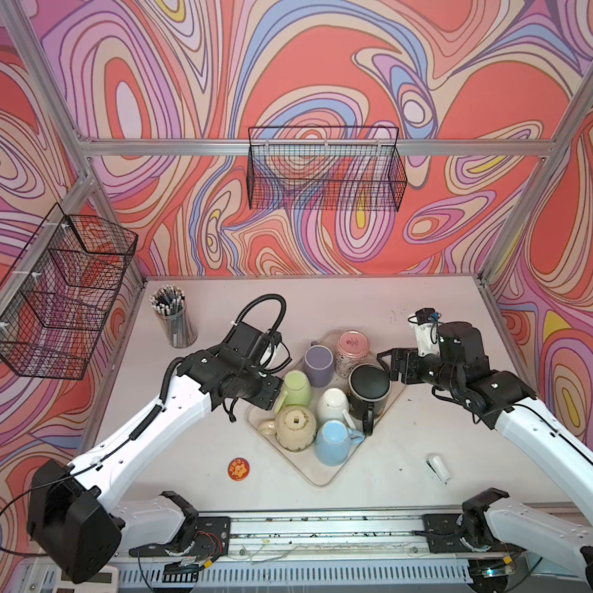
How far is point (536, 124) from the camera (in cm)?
89.4
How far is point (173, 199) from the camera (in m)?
1.044
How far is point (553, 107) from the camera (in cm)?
85.4
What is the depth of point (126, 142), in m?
0.912
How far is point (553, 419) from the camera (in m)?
0.503
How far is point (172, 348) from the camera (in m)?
1.049
